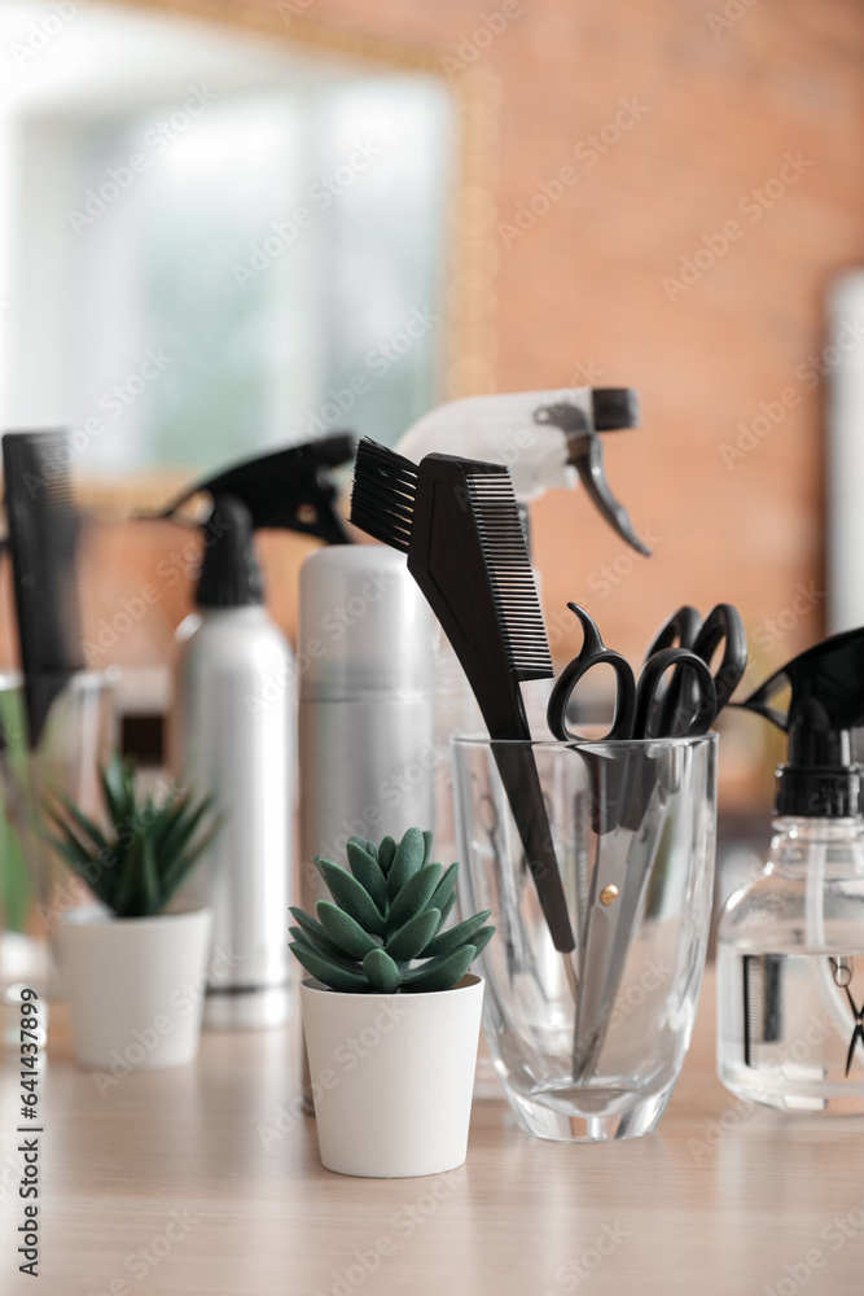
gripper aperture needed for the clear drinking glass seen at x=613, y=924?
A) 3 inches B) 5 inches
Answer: A
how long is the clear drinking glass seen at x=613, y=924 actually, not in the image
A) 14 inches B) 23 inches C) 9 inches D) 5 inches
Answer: D
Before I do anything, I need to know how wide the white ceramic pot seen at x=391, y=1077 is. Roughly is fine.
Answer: 2 inches.
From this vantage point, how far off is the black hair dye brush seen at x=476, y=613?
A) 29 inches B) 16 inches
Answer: A
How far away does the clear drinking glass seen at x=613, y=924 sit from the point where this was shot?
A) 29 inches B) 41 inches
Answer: A
